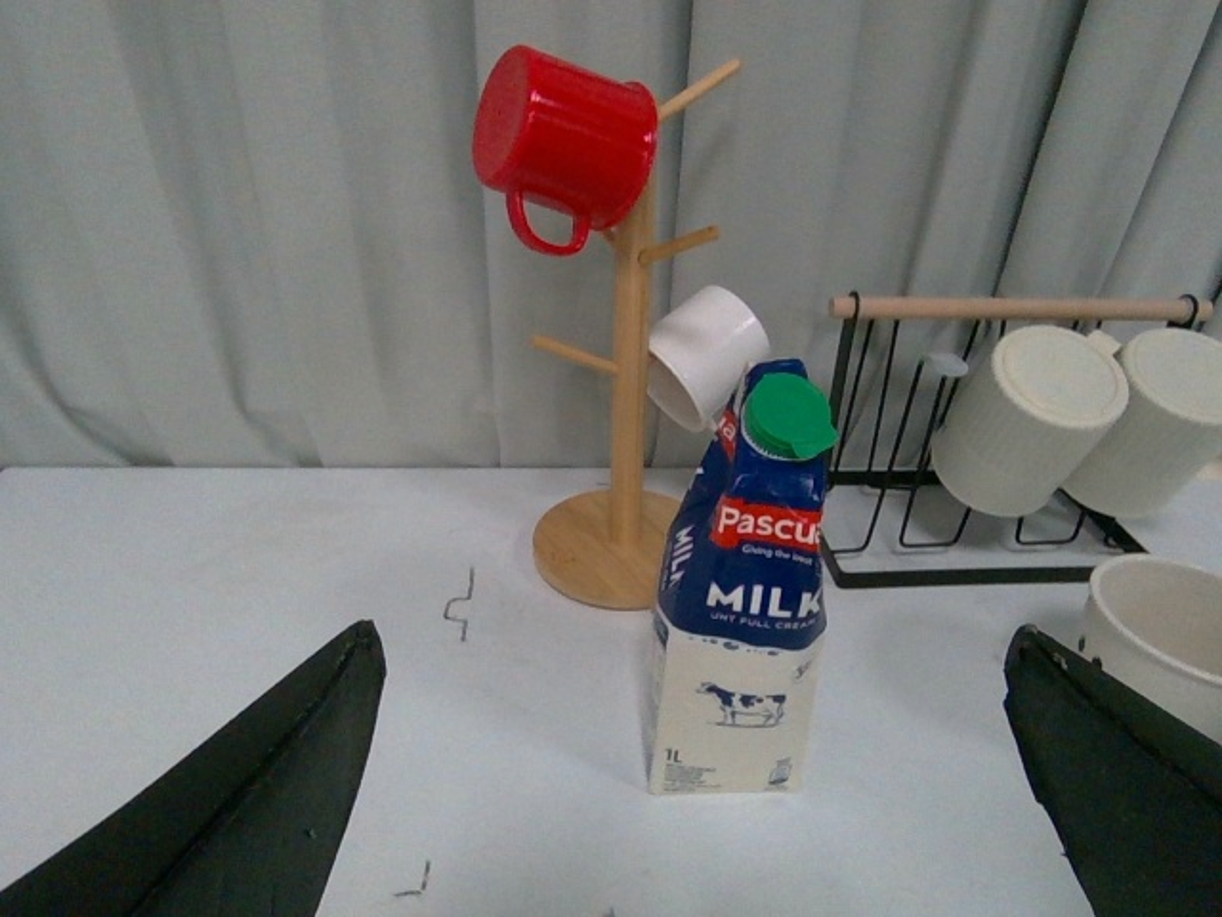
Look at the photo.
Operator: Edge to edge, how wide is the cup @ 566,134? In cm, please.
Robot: 8.9 centimeters
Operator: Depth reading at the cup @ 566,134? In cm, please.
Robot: 34.8 centimeters
